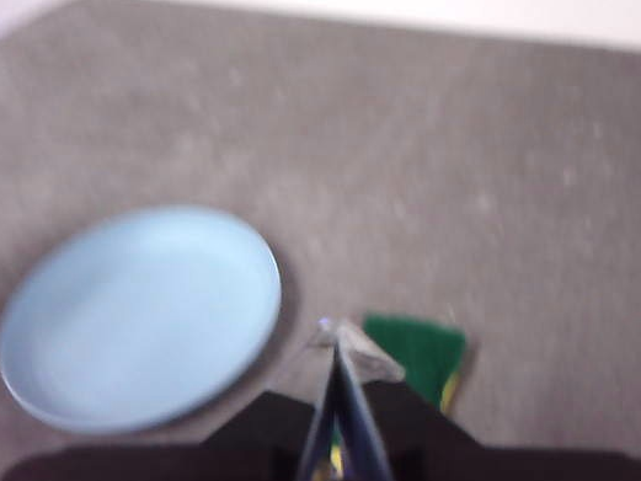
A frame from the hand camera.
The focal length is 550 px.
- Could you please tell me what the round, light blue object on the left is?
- A plate
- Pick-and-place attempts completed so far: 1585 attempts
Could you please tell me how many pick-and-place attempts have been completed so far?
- 1585 attempts
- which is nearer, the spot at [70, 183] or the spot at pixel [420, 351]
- the spot at pixel [420, 351]
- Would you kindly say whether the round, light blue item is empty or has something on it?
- Empty
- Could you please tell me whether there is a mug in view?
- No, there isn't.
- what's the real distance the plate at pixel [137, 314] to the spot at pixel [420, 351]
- 22.0 centimeters
